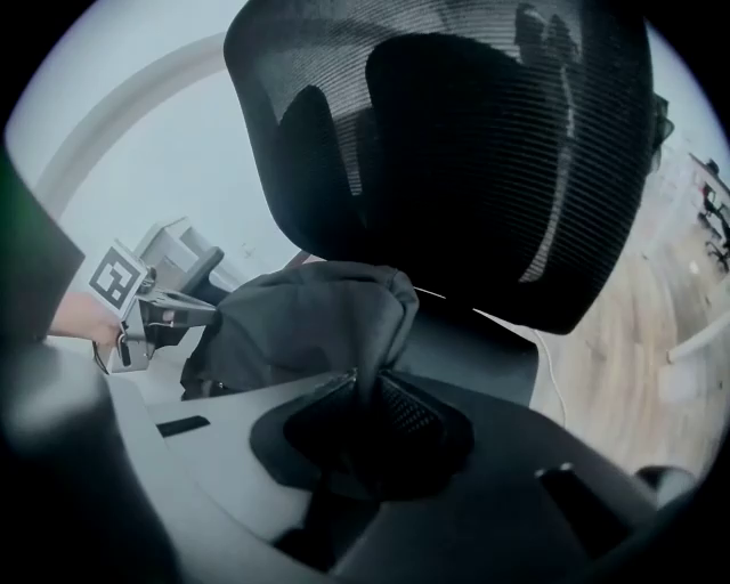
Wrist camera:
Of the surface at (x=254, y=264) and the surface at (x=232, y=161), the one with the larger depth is the surface at (x=254, y=264).
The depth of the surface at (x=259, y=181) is 0.78 meters.
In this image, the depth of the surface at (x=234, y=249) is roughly 0.83 meters.
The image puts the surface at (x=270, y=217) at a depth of 0.92 meters.
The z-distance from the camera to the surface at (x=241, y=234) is 0.83 meters.
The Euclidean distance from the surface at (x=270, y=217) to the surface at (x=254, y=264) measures 0.30 meters.
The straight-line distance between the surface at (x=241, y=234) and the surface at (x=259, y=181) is 0.32 meters.
